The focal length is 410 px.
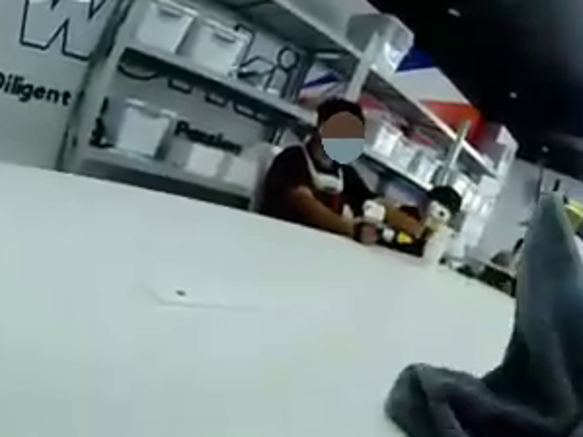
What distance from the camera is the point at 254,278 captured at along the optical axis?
0.562 m

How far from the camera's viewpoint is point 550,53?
2.912 m

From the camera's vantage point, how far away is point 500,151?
15.688 feet

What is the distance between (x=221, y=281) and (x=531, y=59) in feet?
12.669

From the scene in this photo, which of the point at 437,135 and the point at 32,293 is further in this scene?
the point at 437,135

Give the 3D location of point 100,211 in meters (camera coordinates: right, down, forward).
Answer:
(-0.304, -0.022, 0.613)

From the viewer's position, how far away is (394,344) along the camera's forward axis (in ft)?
1.619

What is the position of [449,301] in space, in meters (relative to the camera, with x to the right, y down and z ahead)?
(0.395, 0.199, 0.966)

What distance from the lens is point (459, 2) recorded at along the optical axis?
2.848 metres

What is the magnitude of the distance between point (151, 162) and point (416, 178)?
2353 millimetres

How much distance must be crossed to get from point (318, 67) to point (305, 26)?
29.37 inches

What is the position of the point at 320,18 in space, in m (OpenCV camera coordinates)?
(0.198, -1.640, 3.083)

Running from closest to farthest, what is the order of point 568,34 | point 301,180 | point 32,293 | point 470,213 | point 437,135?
1. point 32,293
2. point 301,180
3. point 568,34
4. point 437,135
5. point 470,213

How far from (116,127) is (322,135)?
1.113 m

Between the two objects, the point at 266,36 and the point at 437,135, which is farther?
the point at 437,135

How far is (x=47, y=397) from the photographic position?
0.186 metres

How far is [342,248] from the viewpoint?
3.771 feet

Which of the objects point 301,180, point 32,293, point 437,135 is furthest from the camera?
point 437,135

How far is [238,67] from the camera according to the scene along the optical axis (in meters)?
2.839

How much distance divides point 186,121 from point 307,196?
139.3cm

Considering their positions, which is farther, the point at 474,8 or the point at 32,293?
the point at 474,8

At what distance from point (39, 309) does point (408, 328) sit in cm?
48.9

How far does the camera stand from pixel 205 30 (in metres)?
1.974
